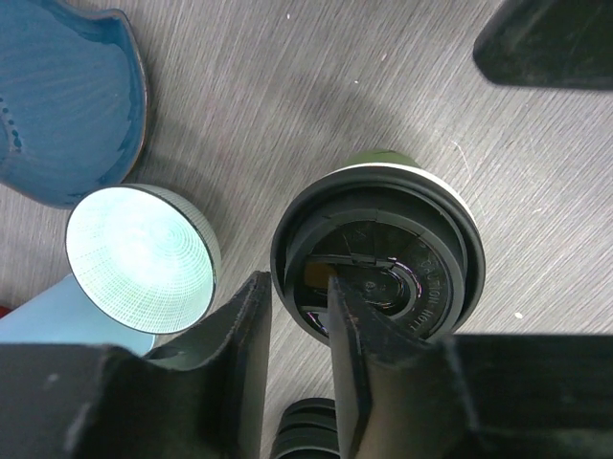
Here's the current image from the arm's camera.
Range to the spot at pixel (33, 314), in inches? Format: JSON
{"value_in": 11.1}
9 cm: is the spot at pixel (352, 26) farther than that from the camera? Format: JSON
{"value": true}
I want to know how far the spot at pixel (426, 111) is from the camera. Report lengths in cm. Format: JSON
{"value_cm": 23.6}
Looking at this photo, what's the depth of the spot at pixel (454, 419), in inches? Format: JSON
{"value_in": 1.3}
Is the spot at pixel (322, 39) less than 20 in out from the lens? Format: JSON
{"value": true}
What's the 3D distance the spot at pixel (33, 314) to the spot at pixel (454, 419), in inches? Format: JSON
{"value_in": 13.2}
